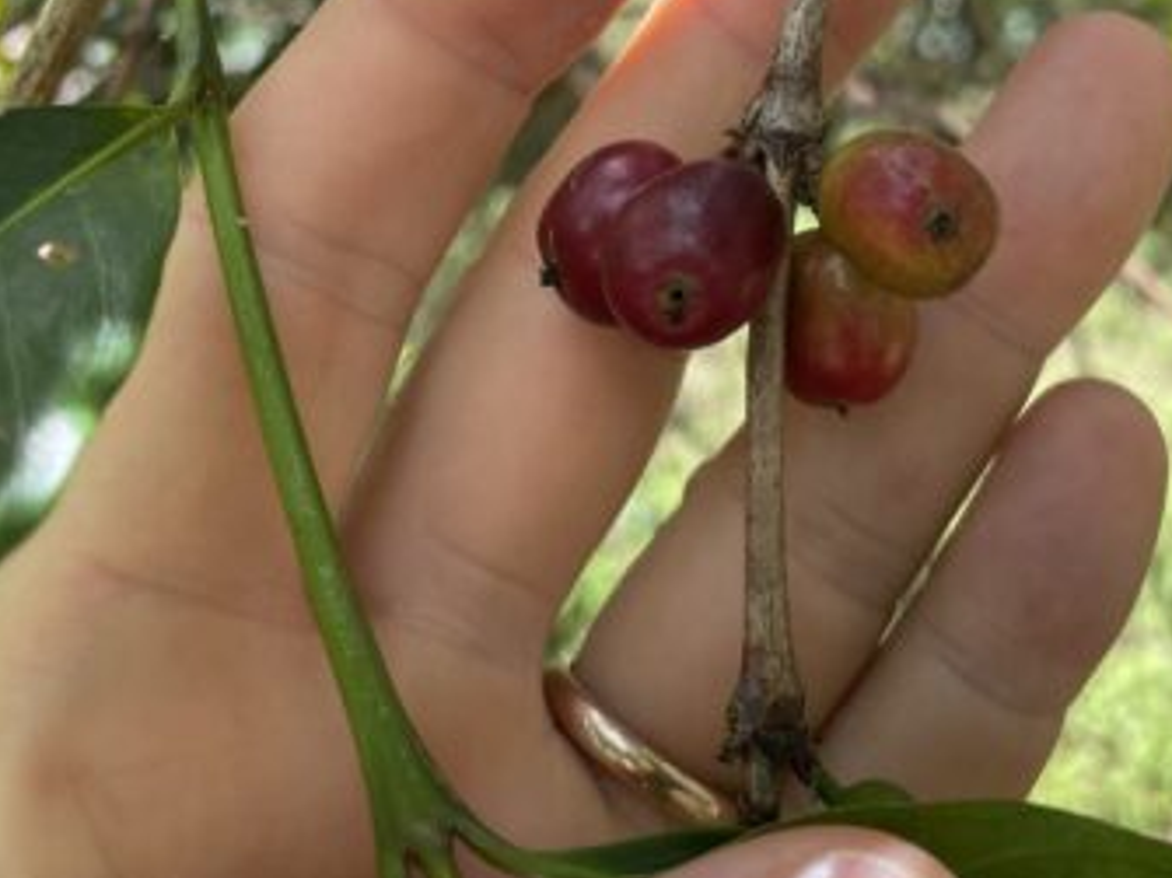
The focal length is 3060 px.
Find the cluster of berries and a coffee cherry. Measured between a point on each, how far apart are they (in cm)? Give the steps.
Cluster of berries: pixel (739, 246), depth ~ 20.7 cm
Coffee cherry: pixel (694, 253), depth ~ 20.6 cm
Offset in the image plane ~ 0.3 cm
Depth offset = 20.7 - 20.6 = 0.1 cm
Straight-line distance = sqrt(offset in the image plane**2 + depth offset**2) = sqrt(0.3**2 + 0.1**2) = 0.3 cm
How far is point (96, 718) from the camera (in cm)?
23.6
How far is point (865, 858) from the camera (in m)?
0.19
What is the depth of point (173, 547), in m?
0.24
